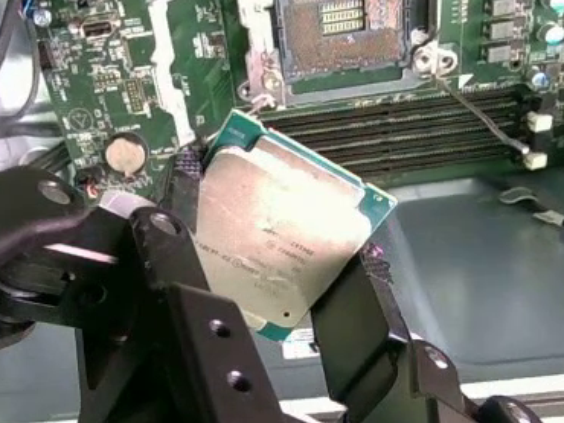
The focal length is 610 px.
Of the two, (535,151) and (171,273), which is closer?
(171,273)

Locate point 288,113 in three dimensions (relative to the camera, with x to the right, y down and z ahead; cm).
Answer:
(0.3, -4.8, 30.4)

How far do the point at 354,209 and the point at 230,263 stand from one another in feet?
0.109

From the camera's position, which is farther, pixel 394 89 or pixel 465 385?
pixel 394 89

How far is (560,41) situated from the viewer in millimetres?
294

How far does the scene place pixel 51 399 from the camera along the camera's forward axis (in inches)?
8.39

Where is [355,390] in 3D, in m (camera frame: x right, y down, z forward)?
(0.016, 0.039, 0.131)

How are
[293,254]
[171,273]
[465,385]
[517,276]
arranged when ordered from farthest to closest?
1. [517,276]
2. [465,385]
3. [293,254]
4. [171,273]

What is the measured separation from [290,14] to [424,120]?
0.085 meters

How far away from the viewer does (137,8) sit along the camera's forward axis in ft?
0.904

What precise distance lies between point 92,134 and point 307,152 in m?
0.191

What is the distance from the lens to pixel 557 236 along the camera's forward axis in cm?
28.5

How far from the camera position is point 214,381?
0.246ft

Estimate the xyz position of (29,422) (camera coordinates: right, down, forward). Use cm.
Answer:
(-8.9, 7.4, 20.0)

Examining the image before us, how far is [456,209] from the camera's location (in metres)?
0.315

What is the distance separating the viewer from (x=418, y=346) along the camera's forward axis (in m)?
0.124

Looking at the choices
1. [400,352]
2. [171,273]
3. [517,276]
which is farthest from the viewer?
[517,276]

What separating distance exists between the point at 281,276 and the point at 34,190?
0.230 feet

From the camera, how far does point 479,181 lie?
32.9 centimetres

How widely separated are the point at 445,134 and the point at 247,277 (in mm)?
192

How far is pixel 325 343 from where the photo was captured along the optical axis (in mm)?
149

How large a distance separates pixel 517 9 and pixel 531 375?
6.45 inches

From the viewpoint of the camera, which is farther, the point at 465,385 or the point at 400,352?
the point at 465,385
